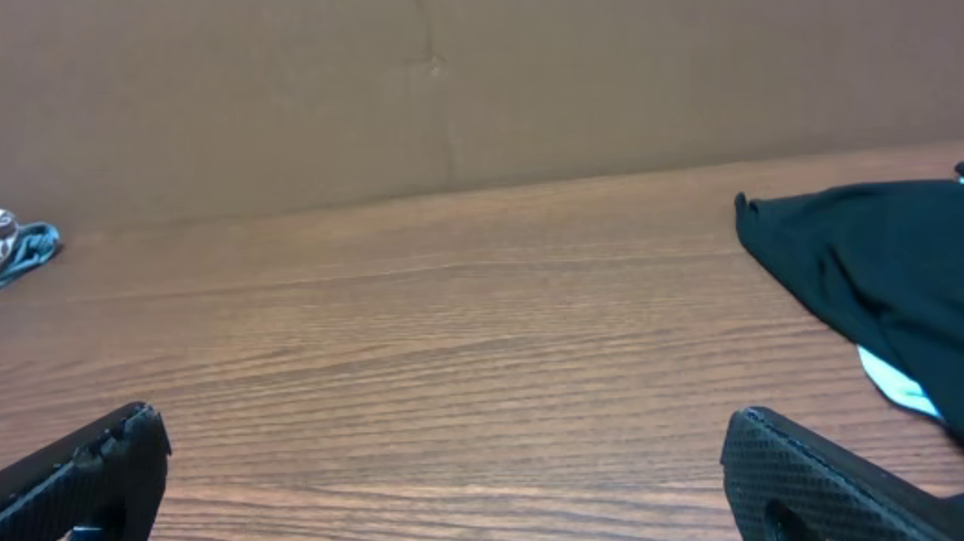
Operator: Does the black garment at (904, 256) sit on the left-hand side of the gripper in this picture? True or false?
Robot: false
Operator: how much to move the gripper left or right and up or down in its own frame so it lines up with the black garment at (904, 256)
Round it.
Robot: 29 centimetres right, 11 centimetres down
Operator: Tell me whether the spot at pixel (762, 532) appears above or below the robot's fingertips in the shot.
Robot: below
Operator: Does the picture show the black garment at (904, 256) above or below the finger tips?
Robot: above
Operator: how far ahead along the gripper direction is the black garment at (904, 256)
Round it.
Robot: 26 centimetres
